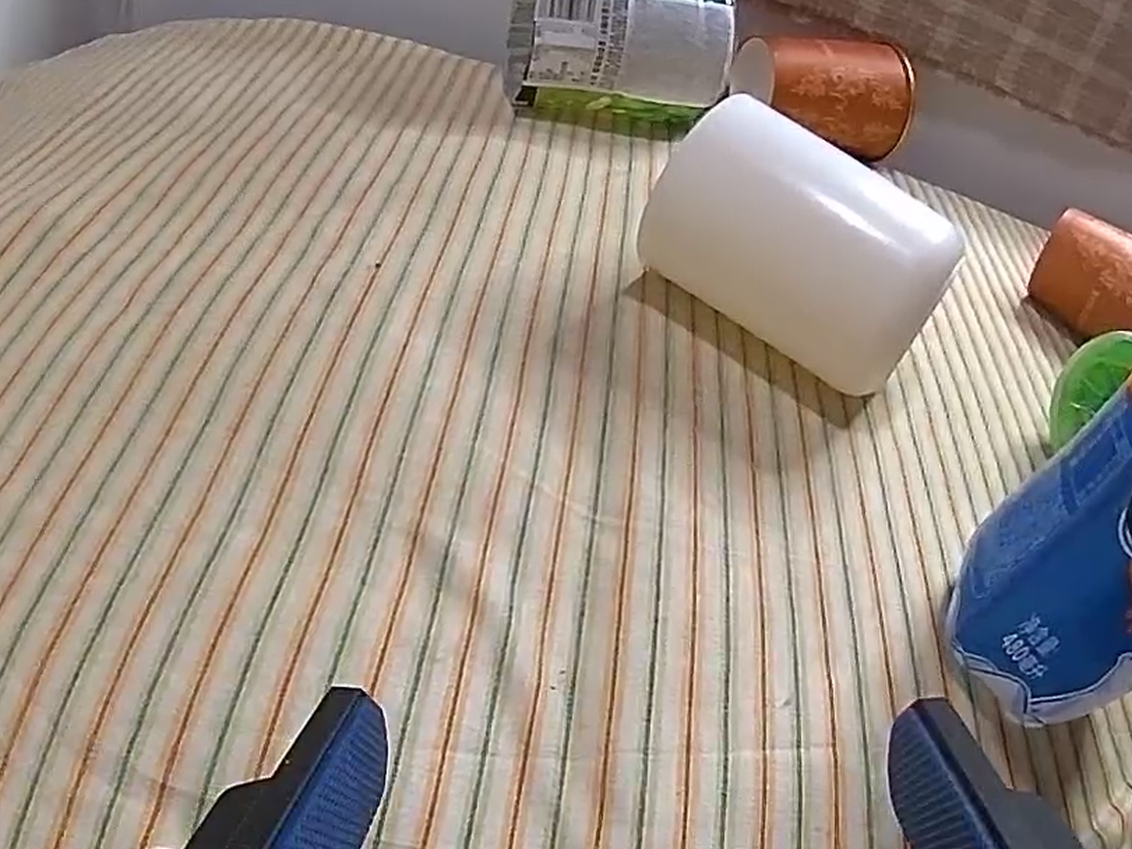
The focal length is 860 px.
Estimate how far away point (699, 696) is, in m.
0.199
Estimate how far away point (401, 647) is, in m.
0.187
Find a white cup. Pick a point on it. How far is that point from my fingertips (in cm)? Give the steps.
Where the fingertips would meet: pixel (629, 711), depth: about 13.1 cm
White cup: pixel (762, 217), depth: about 25.6 cm
Ahead = object depth - fingertip depth = 25.6 - 13.1 = 12.5 cm
Right of the fingertips: about 4.1 cm
Down from the fingertips: about -11.8 cm
Straight-line distance = sqrt(ahead^2 + right^2 + down^2) = sqrt(12.5^2 + 4.1^2 + (-11.8)^2) = 17.7 cm
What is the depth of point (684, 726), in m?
0.193
